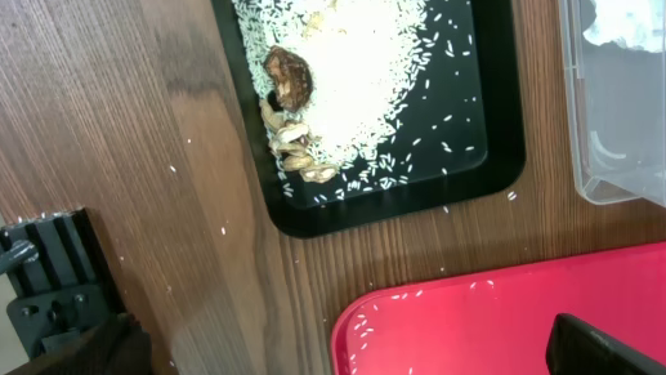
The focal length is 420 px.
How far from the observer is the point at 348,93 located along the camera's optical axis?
31.5 centimetres

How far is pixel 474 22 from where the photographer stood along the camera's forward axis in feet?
1.024

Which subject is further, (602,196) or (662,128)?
(602,196)

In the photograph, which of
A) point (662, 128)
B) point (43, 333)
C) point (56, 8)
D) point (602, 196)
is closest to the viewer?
point (662, 128)

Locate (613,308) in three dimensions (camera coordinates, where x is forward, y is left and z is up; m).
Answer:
(0.386, -0.269, -0.116)

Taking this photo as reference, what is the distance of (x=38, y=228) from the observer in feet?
1.022

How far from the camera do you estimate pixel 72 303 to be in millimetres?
314

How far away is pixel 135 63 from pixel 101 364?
0.274 meters

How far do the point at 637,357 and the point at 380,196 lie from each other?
267 mm

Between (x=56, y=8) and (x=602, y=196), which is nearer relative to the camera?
(x=56, y=8)

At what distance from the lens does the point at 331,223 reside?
0.326 meters

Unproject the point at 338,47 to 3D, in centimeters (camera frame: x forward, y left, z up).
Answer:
(30.6, -0.4, 10.3)

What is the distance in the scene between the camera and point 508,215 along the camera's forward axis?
355 mm

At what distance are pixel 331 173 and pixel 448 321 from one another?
175 mm

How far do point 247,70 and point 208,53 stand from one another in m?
0.032

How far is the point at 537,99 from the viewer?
13.09 inches

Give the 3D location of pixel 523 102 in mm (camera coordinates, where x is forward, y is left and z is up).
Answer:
(333, -155, 69)

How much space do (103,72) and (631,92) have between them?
0.408m

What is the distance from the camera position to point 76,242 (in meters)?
0.315

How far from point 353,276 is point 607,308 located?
249 mm

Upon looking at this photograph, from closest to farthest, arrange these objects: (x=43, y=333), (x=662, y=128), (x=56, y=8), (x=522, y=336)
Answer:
(x=662, y=128) → (x=56, y=8) → (x=43, y=333) → (x=522, y=336)

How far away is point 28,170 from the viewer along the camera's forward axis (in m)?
0.317

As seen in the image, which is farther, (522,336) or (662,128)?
(522,336)
